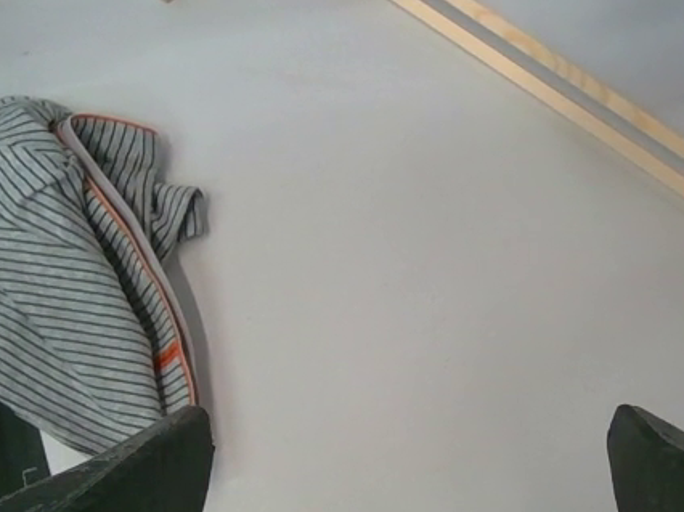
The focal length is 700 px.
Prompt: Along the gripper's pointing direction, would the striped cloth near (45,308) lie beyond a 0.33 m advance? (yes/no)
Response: No.

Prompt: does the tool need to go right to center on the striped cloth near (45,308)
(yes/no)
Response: No.

